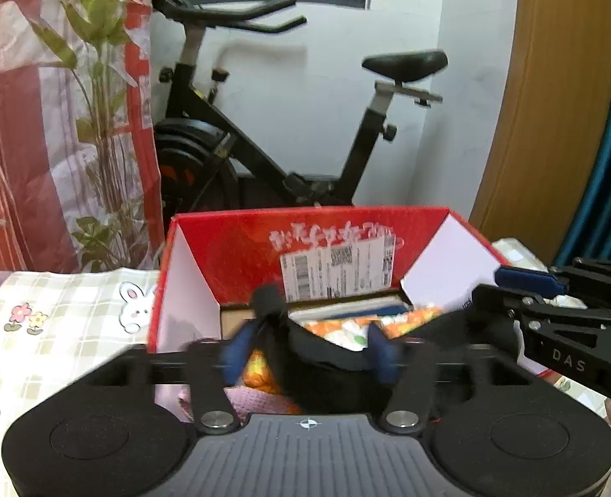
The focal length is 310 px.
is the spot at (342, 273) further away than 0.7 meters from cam no
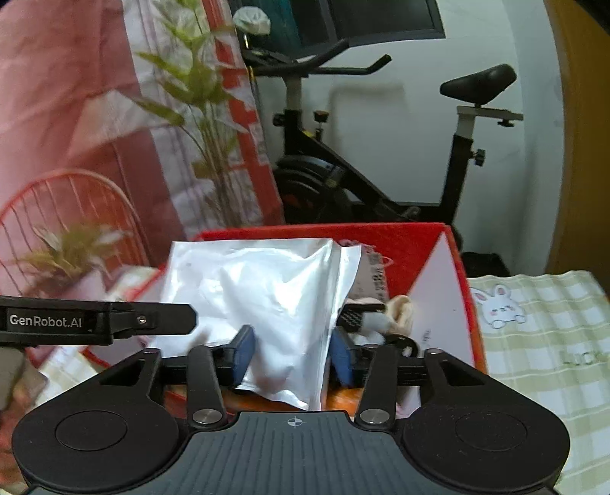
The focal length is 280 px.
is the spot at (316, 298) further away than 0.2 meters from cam no
